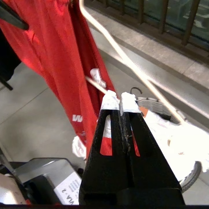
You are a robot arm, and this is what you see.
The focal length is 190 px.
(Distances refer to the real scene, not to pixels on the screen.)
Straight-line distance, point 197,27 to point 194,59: 131 mm.
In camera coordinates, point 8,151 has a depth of 1070 mm.
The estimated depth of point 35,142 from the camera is 1055 mm.
